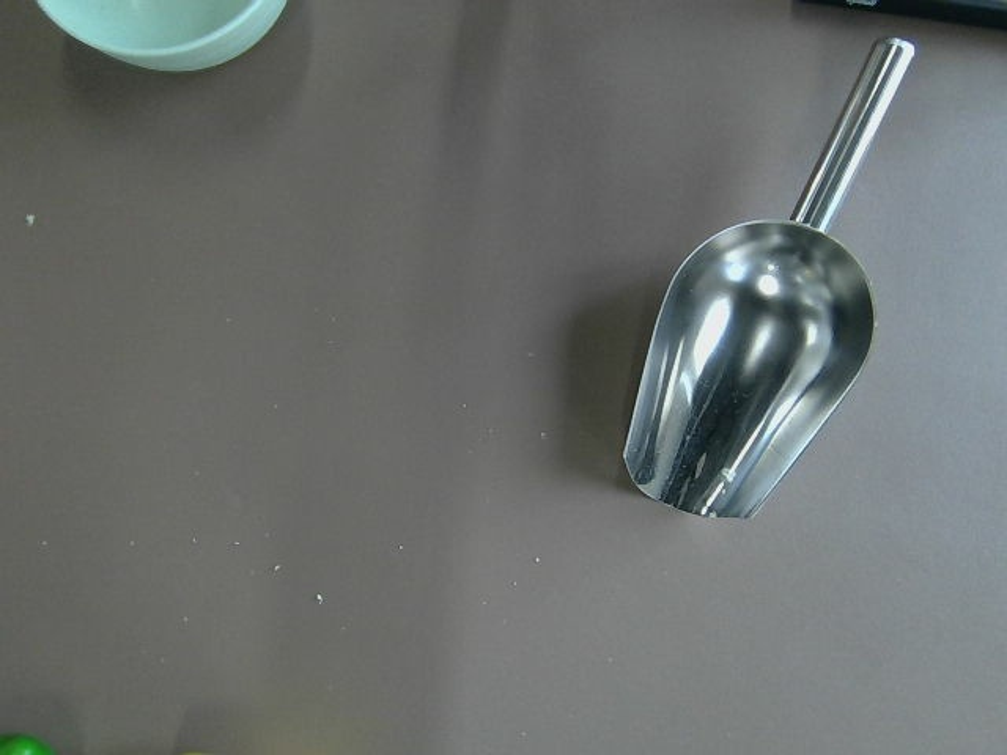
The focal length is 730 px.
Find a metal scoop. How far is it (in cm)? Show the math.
Pixel: (763, 329)
Opposite edges: (725, 230), (871, 336)
Span in pixels = √((871 - 725)² + (336 - 230)²) = 180 px
Real span ≈ 8.3 cm
Depth = focal length × real span / span in pixels = 730 × 8.3 / 180 = 33.7 cm
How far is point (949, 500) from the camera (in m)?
0.368
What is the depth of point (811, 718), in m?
0.362
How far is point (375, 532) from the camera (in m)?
0.374
